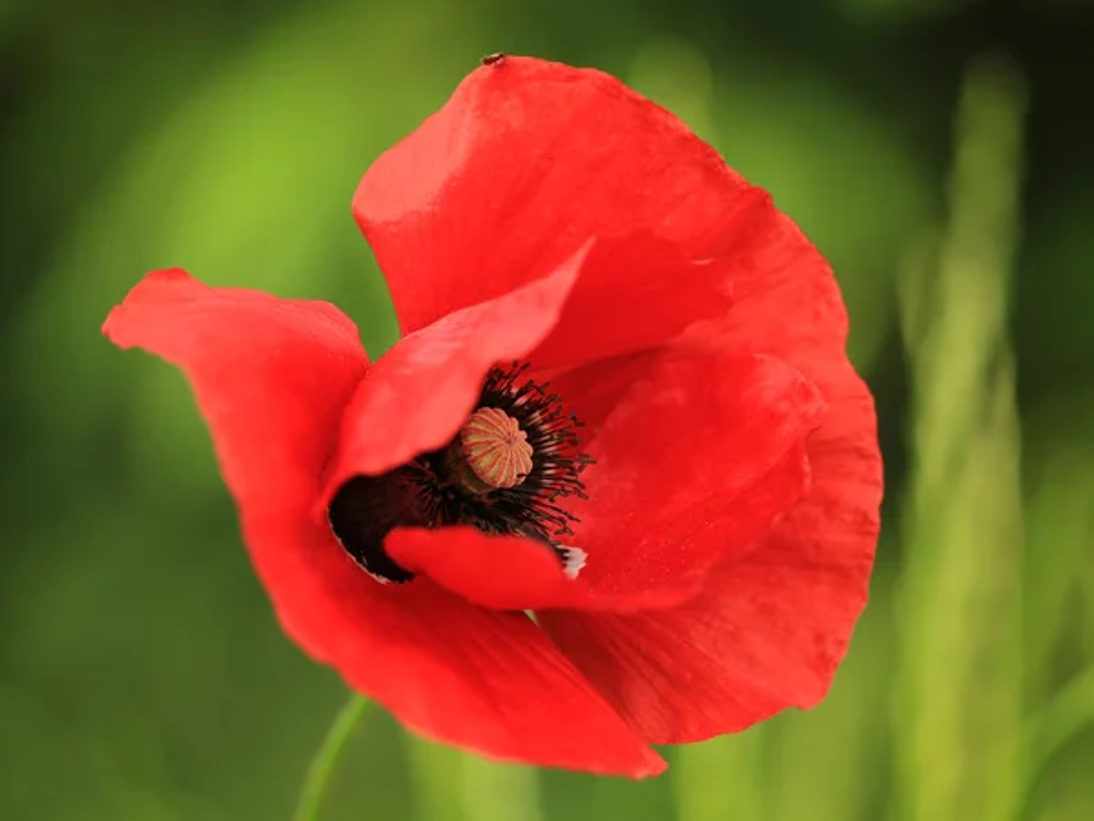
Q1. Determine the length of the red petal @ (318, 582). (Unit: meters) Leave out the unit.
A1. 0.066

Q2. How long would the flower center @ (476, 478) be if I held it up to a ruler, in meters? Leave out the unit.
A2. 0.028

